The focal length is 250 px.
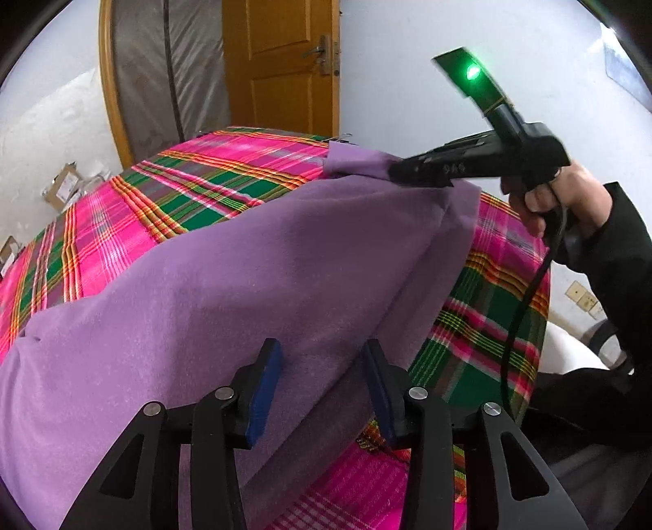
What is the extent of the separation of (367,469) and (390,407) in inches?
1.89

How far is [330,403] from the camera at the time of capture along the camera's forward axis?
103 mm

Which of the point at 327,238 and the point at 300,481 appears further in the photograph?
the point at 327,238

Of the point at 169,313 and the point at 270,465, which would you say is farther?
the point at 169,313

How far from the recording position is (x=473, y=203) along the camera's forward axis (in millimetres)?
239

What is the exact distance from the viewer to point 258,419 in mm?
69

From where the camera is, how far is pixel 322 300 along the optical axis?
13.5cm

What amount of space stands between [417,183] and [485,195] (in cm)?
12.5

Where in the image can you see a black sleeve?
[615, 252]

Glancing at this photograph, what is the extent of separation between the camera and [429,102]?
778 mm

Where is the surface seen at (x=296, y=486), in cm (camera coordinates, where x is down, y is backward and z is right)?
(8.5, -7.7, -1.1)

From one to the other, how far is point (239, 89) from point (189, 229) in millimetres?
1598

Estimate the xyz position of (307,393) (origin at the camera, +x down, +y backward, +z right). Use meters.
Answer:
(0.050, -0.104, -0.007)

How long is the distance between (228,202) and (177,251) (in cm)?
11.1

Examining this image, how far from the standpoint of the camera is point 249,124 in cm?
134.7

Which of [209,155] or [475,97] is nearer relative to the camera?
[475,97]

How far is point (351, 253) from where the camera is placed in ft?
0.527

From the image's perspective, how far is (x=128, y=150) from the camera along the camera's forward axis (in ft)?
2.882
